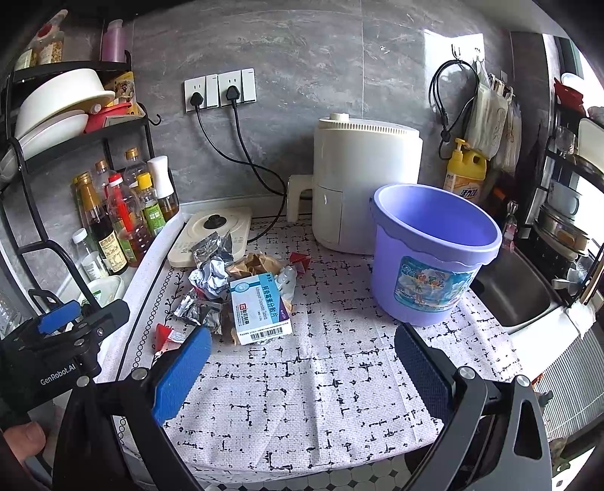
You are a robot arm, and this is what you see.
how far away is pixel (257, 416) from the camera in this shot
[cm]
I'd estimate 22.2 cm.
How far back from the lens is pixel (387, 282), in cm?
The depth is 30.7 cm.
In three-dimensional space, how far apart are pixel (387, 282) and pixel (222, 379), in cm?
It's about 25.9 cm.
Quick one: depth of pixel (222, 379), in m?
Looks like 0.259 m.
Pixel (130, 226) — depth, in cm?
About 39.5 cm.
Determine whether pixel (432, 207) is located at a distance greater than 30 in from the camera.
No.
